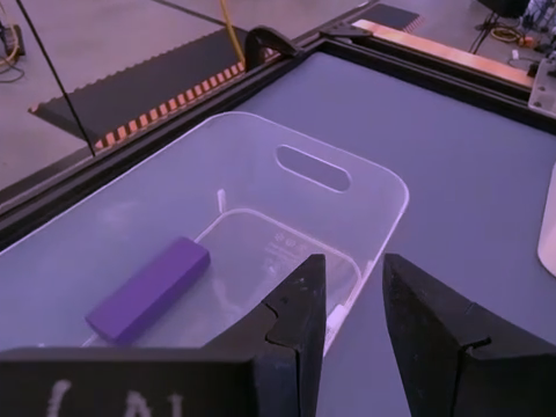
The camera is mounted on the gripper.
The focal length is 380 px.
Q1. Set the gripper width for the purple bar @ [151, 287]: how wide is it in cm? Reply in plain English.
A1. For the purple bar @ [151, 287], the width is 2.9 centimeters.

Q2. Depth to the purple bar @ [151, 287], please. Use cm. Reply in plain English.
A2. In camera coordinates, the purple bar @ [151, 287] has a depth of 21.9 centimeters.

